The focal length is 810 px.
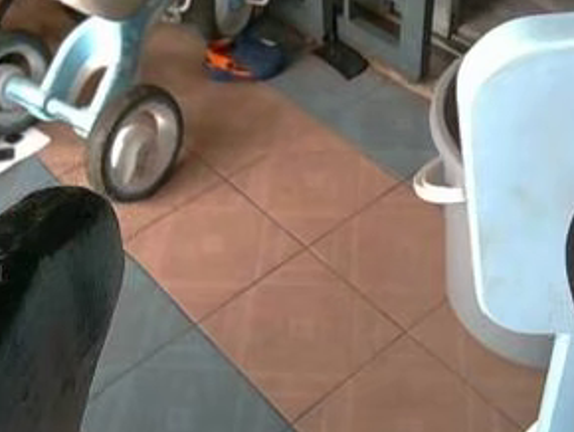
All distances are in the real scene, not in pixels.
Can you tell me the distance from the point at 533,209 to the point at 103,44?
0.93 meters

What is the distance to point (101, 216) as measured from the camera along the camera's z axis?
0.10 m

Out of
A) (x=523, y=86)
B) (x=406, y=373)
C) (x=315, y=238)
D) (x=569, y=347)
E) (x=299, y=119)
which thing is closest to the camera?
(x=523, y=86)

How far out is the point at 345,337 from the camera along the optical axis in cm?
100.8

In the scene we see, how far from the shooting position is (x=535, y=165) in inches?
14.96

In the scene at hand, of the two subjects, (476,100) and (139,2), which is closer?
(476,100)

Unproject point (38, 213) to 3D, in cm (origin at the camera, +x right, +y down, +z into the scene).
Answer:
(-2.6, 0.0, 8.6)

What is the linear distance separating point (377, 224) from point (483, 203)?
2.400 ft

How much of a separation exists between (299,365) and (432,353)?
16.3 cm

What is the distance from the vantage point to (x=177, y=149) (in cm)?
118.5

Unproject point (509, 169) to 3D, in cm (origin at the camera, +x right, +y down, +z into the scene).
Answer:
(10.7, -2.2, 38.2)

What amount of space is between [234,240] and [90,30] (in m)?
0.39

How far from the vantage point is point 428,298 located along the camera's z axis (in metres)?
1.04

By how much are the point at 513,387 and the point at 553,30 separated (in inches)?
26.90

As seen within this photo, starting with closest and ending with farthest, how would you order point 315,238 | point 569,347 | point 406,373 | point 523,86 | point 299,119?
point 523,86, point 569,347, point 406,373, point 315,238, point 299,119

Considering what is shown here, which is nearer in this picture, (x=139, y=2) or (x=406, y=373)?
(x=406, y=373)

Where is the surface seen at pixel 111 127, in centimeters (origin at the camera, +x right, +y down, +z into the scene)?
(-23.7, -12.0, 109.0)

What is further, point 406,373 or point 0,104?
point 0,104

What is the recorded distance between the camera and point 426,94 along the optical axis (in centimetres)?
130.4

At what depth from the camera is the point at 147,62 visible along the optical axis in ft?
4.64

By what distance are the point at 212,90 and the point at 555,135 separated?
1.03 metres

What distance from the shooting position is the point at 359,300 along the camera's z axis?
1045 millimetres

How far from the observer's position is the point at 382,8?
134.9cm
